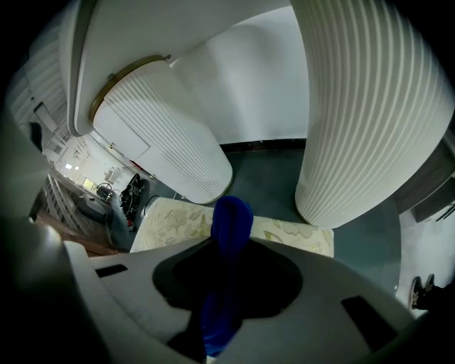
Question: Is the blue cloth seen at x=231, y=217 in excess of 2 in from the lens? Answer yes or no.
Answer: Yes

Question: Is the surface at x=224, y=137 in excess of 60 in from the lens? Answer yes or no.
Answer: No

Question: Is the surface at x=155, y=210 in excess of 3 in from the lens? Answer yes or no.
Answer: Yes

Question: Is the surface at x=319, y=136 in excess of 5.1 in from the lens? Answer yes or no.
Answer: Yes

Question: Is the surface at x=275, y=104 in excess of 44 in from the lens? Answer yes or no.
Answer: No

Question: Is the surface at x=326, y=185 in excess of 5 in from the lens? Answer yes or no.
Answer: Yes

